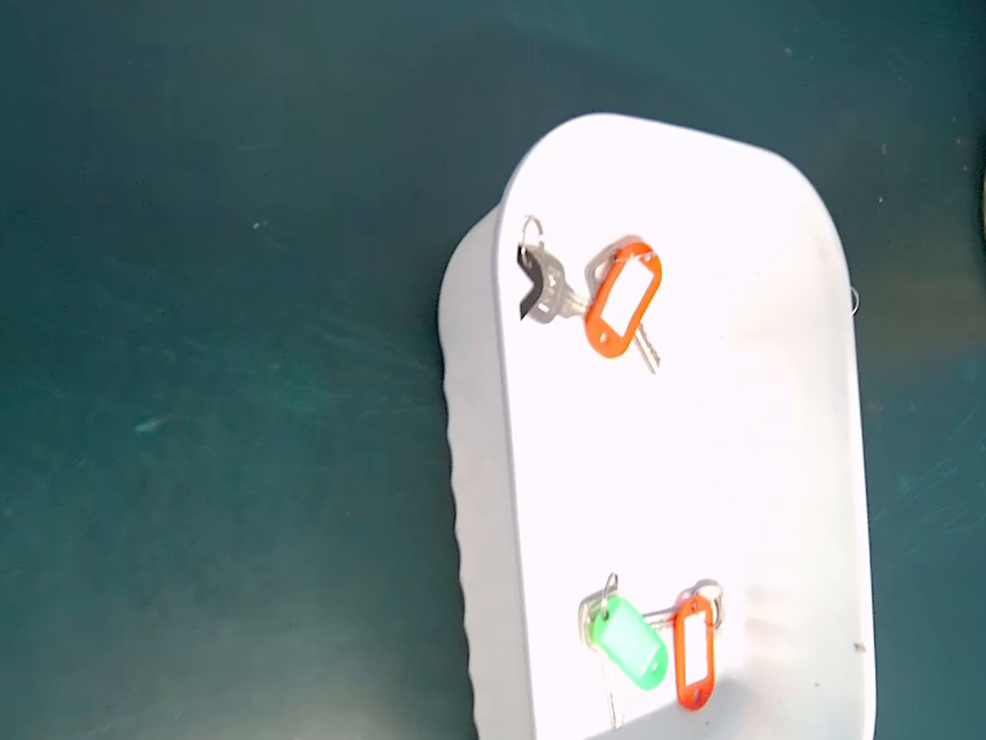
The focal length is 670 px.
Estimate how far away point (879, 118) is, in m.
0.388
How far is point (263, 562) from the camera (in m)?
0.200
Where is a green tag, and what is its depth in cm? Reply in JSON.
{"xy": [626, 638], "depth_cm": 27.2}
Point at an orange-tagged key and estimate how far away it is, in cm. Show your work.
Location: (626, 289)
Opposite edges: (599, 353), (645, 244)
Span in the image = sqrt((645 - 599)**2 + (353 - 244)**2) = 118 px
Actual span ~ 4.6 cm
Distance = focal length * actual span / span in the image = 670 * 4.6 / 118 = 26.1 cm
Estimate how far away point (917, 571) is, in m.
0.409
